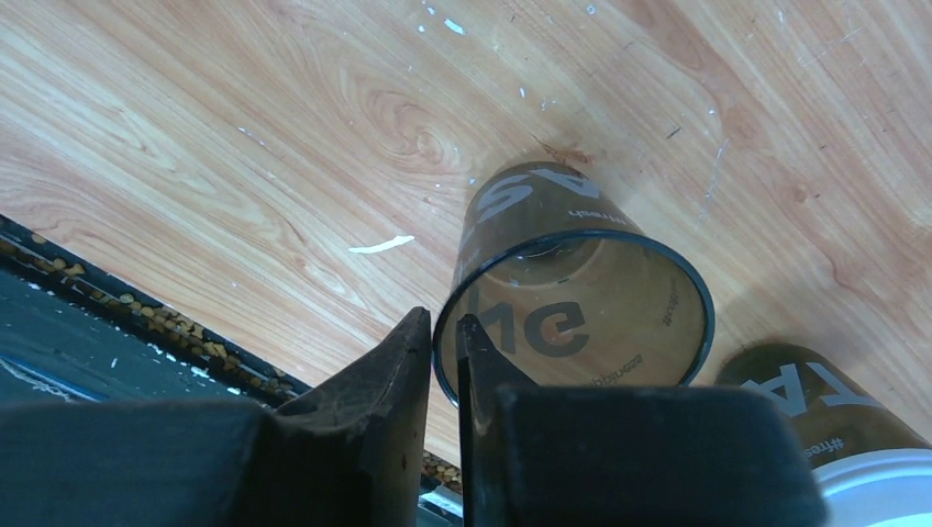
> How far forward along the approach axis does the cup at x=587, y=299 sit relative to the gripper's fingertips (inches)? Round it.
approximately 2 in
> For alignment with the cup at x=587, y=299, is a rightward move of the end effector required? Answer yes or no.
yes
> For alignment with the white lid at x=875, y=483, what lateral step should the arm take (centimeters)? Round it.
right by 16 cm
